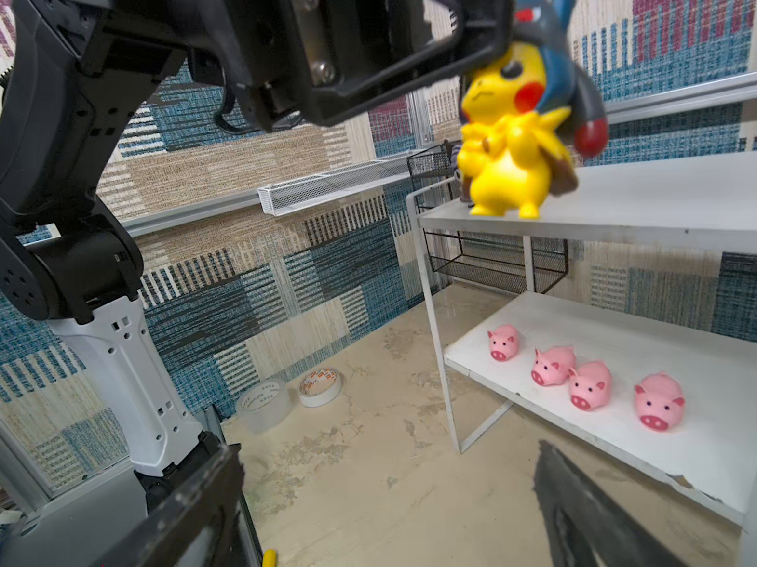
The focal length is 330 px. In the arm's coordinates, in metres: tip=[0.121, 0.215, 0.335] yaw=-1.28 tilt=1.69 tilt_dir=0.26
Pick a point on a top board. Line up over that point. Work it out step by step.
Top board: at (683, 199)
Going straight down, the gripper lands: below the image
Offset right in the image: about 0.201 m
Offset up in the image: about 0.141 m
Image right, in the arm's axes = (cos(yaw), sin(yaw)) = (cos(-1.28), sin(-1.28)) = (0.287, -0.958)
Image up, in the arm's axes = (-sin(yaw), cos(yaw)) = (0.958, 0.287)
Move = offset right * image right + offset up * image up = 0.201 * (0.287, -0.958) + 0.141 * (0.958, 0.287) = (0.193, -0.152) m
Goal = tip + move = (0.121, 0.215) + (0.193, -0.152) = (0.314, 0.063) m
Distance to move = sqrt(0.193^2 + (-0.152)^2) = 0.246 m
Lined up to begin with (within 0.02 m)? 0.246 >= 0.02, so no
